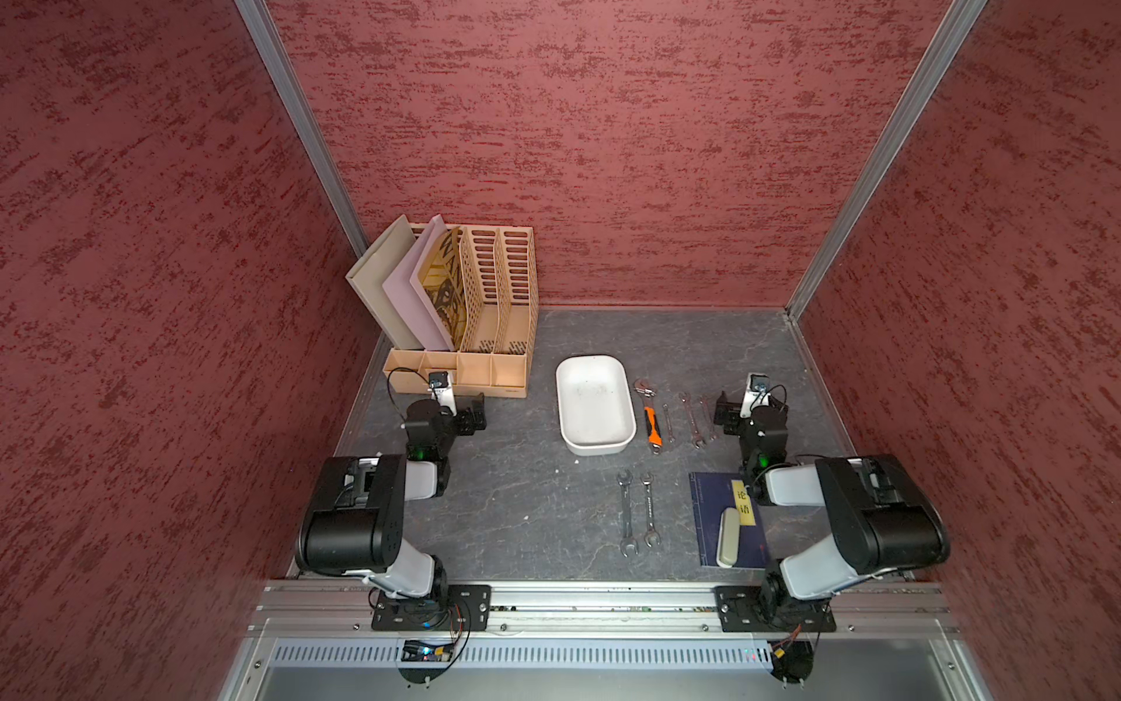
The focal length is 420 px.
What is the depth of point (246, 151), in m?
0.718
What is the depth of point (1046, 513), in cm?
60.4
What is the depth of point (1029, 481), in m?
0.625
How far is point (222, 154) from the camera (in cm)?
67.0
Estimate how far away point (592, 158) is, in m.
0.920
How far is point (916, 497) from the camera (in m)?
0.486
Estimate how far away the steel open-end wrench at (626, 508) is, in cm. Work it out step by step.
True span ~ 15.0 cm
Endpoints: (625, 469), (628, 546)
Span in the image = sqrt((628 - 625)**2 + (546 - 469)**2) = 77 px
Distance from the camera = focal length * true span / span in the image = 420 * 15.0 / 77 = 81.8 cm
